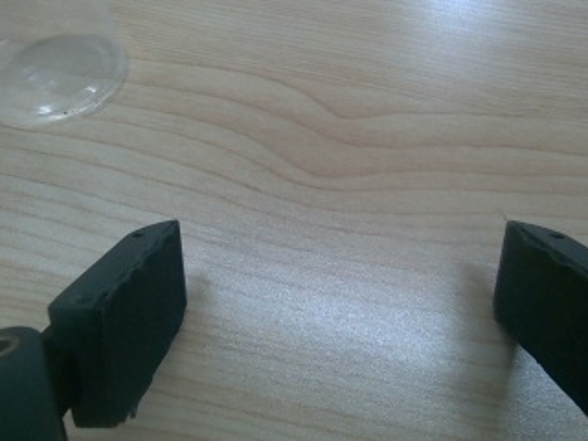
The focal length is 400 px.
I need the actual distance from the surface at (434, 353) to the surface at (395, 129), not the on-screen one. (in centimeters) I get 7.1 cm.
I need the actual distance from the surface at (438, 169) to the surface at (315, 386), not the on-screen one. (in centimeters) I get 7.4 cm.
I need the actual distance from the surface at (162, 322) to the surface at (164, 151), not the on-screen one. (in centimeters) I get 6.6 cm.
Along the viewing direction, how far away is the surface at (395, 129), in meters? That's 0.131 m.
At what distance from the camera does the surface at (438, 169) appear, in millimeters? It's about 124 mm away.
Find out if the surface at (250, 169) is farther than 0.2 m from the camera No.
